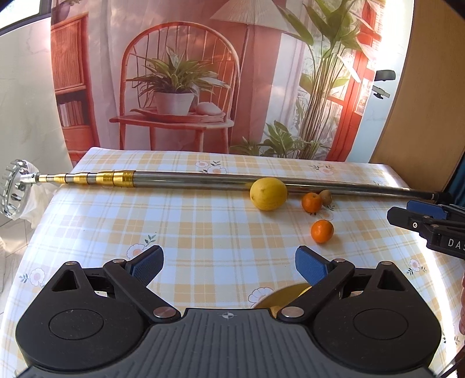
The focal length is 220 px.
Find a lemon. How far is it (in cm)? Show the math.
Position in the image: (268, 192)
Edges: (250, 194), (287, 194)
Size in pixels = 287 − 250 = 37 px
Actual size ≈ 6.1 cm
Distance = focal length × actual size ÷ size in pixels = 220 × 6.1 ÷ 37 = 36.3 cm
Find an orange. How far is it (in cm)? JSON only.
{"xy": [322, 230], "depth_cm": 30.4}
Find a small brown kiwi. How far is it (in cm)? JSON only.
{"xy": [325, 194], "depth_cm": 37.9}
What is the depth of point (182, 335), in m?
0.05
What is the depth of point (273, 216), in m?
0.36
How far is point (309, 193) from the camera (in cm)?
36.9
